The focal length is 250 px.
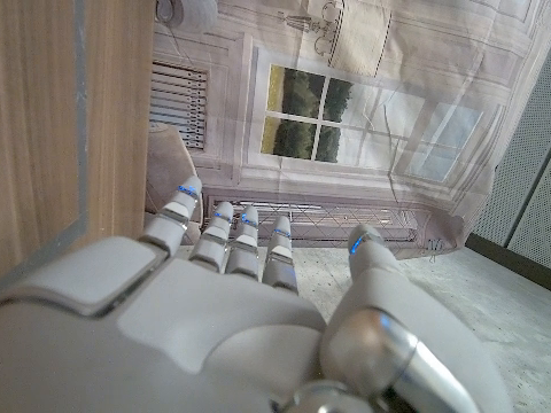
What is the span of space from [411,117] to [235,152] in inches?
16.28

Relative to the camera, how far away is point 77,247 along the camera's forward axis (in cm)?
24.9

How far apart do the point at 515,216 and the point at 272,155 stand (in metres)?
1.31

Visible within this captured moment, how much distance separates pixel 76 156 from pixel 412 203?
29.66 inches

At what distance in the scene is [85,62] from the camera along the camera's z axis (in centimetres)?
22.9

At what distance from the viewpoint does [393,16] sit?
517 mm

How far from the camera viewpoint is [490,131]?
618 millimetres

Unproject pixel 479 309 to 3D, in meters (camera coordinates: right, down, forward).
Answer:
(0.625, 0.292, 0.778)

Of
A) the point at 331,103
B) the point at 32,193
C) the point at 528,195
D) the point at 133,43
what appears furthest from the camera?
the point at 528,195

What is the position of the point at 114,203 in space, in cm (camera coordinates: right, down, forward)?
(-21.3, -0.3, 33.6)

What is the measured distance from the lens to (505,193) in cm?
125.7

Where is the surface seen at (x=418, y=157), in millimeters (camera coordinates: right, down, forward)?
(360, -113, 651)

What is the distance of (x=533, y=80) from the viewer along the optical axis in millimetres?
615

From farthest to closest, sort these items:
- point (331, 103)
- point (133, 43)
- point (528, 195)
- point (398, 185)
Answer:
point (528, 195)
point (398, 185)
point (331, 103)
point (133, 43)

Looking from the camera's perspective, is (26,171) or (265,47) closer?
(26,171)

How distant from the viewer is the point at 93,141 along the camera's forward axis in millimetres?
260

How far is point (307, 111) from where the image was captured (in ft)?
1.85

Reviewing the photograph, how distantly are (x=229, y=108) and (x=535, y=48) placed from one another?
2.252 ft

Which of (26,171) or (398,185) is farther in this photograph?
(398,185)

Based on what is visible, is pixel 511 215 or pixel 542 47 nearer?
pixel 542 47

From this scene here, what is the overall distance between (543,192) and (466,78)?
38.02 inches

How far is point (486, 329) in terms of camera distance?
0.68m

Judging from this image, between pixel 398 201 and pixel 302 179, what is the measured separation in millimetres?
301
